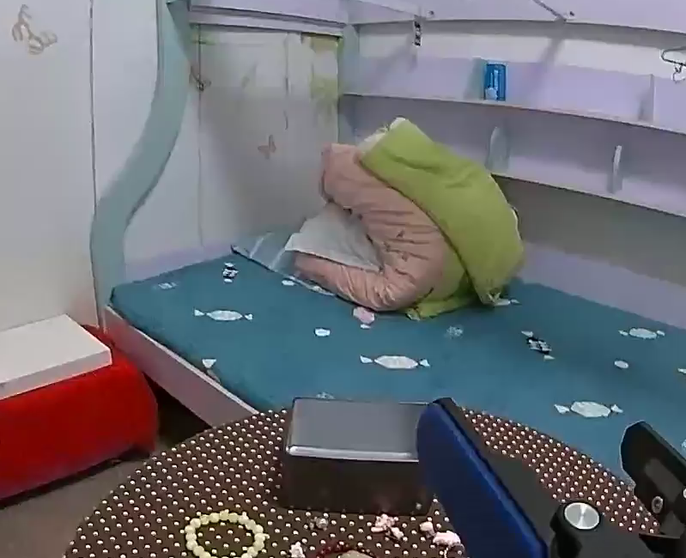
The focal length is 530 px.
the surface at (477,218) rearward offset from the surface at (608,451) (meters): 0.6
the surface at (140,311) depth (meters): 1.4
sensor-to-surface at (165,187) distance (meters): 1.6
